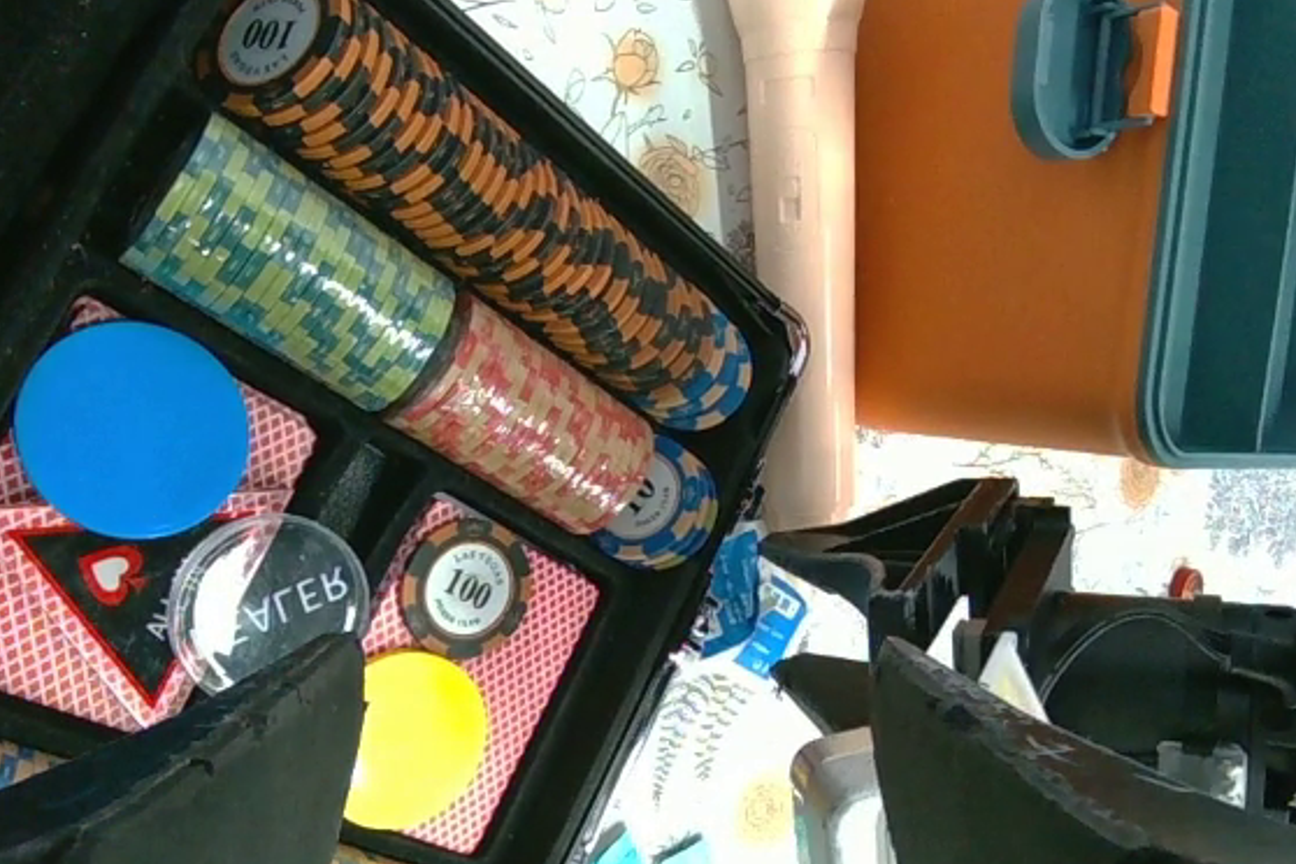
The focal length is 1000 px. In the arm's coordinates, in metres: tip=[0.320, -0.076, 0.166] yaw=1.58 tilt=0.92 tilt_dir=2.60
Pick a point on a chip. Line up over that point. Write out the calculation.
Chip: at (465, 588)
Where the gripper would land: (318, 546)
Offset right in the picture ~ 0.041 m
Offset up in the picture ~ -0.015 m
Picture right, in the arm's axes = (cos(yaw), sin(yaw)) = (cos(1.58), sin(1.58)) = (-0.009, 1.000)
Picture up, in the arm's axes = (-sin(yaw), cos(yaw)) = (-1.000, -0.009)
Move = offset right * picture right + offset up * picture up = 0.041 * (-0.009, 1.000) + (-0.015) * (-1.000, -0.009) = (0.015, 0.041) m
New position = tip + move = (0.320, -0.076) + (0.015, 0.041) = (0.335, -0.035) m
Distance to move = sqrt(0.015**2 + 0.041**2) = 0.044 m
Lined up before the move (within 0.02 m)? 0.044 >= 0.02, so no
